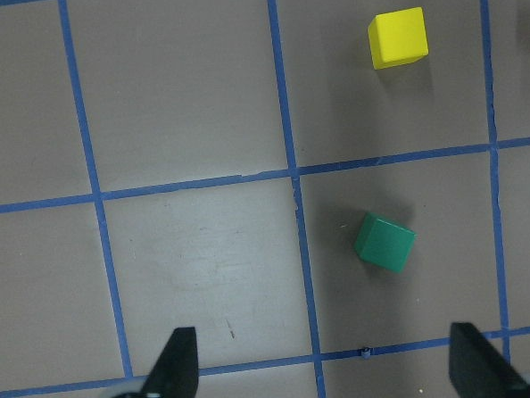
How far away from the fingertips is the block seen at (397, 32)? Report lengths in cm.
36.2 cm
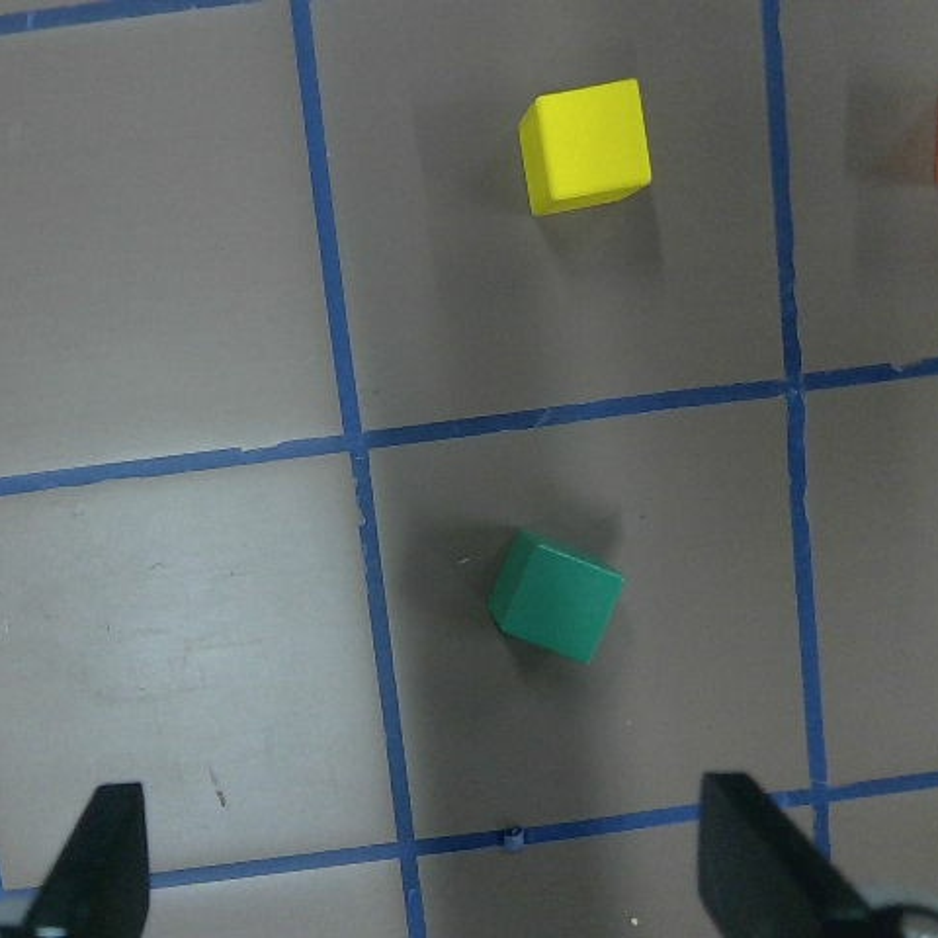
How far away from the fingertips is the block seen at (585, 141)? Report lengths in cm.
36.0 cm
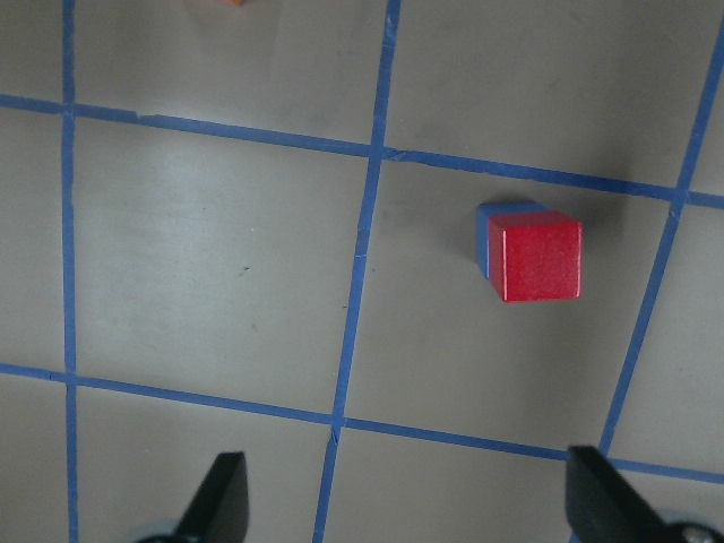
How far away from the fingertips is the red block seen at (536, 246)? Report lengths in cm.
20.6 cm
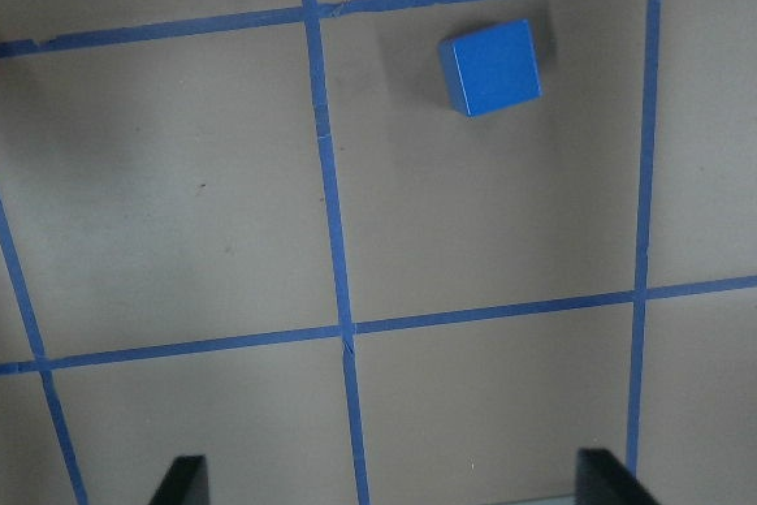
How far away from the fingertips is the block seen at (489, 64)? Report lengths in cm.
29.2 cm
